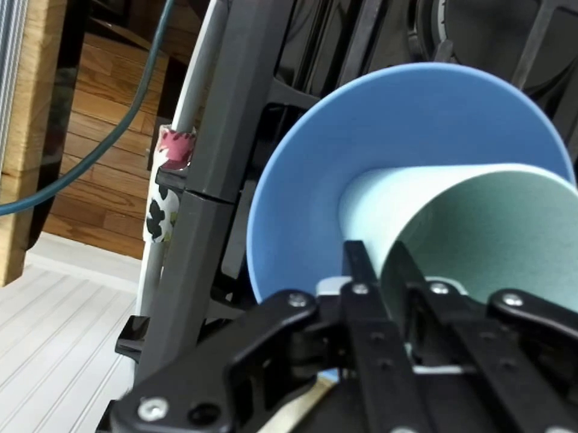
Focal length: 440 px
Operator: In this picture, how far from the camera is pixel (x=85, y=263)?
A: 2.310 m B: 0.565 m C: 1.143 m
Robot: C
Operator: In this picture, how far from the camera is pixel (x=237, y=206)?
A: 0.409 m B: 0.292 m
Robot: B
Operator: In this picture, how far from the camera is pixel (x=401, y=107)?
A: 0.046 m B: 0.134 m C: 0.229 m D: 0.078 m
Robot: C
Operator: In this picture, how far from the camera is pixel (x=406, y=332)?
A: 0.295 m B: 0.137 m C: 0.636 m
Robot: B
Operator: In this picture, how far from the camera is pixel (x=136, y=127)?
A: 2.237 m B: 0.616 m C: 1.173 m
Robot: C
